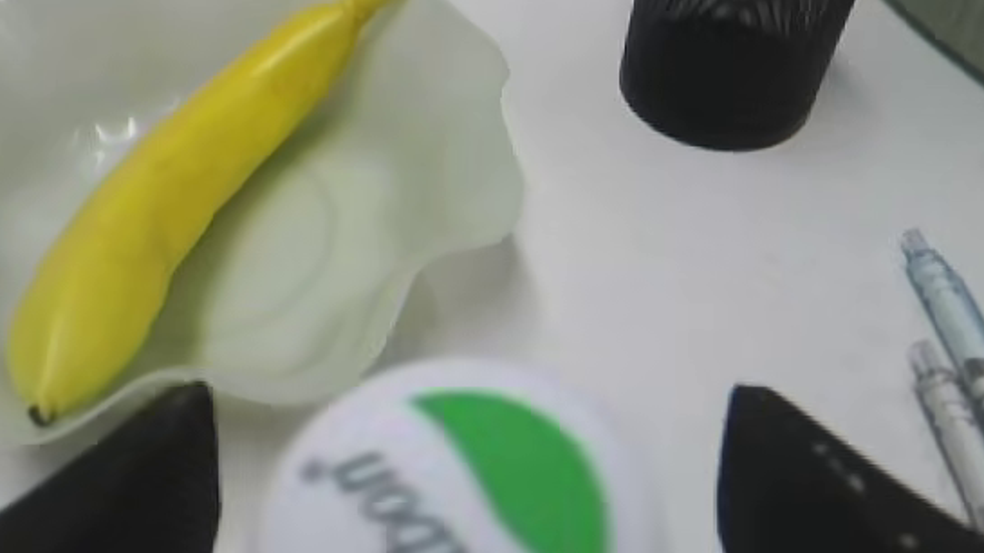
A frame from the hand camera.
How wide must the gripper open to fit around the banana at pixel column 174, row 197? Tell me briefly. It's about 32 millimeters across.
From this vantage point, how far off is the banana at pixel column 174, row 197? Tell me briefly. It's about 267 millimeters away.
